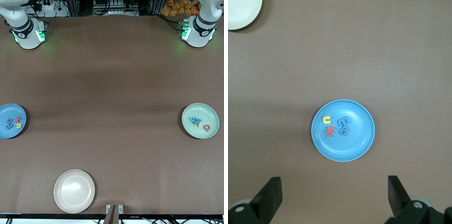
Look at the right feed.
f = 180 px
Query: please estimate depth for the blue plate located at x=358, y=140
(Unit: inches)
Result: 22.7 in
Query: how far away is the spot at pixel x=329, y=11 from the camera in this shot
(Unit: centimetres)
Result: 54.6 cm
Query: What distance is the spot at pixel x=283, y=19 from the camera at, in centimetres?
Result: 55.2 cm
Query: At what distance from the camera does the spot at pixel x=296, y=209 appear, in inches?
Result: 24.2 in
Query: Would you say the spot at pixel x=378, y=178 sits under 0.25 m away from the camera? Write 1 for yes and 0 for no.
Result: 0
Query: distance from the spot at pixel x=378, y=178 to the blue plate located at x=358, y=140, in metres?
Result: 0.150 m
